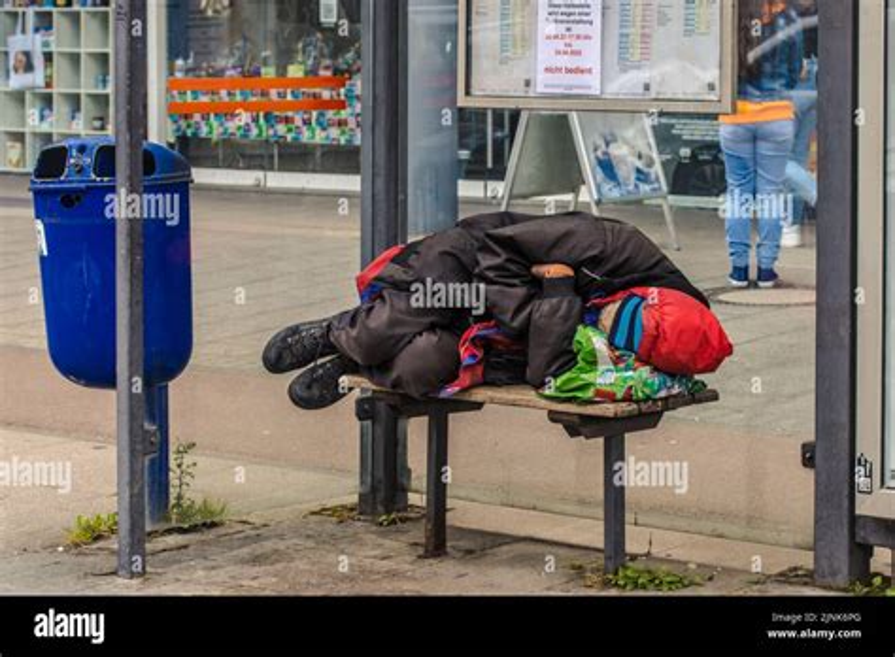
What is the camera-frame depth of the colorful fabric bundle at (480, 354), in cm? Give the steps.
Opposite edges: (438, 396), (522, 347)
Real span parallel to the image plane ≈ 31.0 cm
Apparent span = √((522 − 438)² + (396 − 347)²) = 97 px
Focal length ≈ 3930 px
Depth = focal length × real span / apparent span = 3930 × 31.0 / 97 = 1256.0 cm
